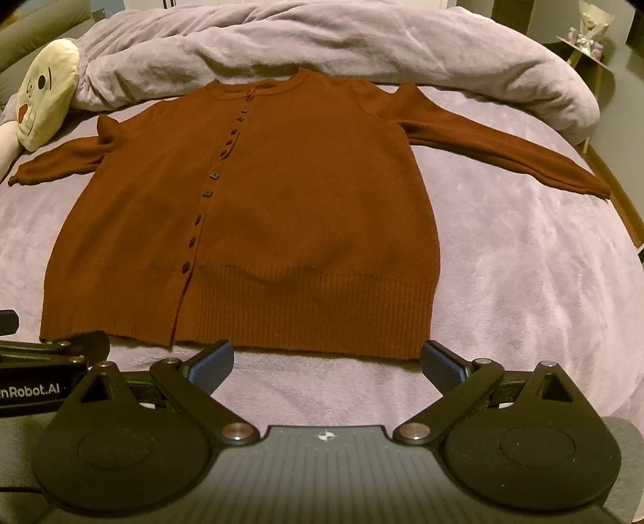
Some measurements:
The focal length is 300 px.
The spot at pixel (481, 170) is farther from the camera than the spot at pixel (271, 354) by 12.4 centimeters.
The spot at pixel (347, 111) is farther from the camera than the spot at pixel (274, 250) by 14.8 centimeters.
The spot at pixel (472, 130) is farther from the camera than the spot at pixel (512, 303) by 15.0 centimeters.
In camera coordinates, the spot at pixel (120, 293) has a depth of 23.8 centimeters.
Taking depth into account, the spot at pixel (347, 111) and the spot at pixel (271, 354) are 36.4 centimeters apart.
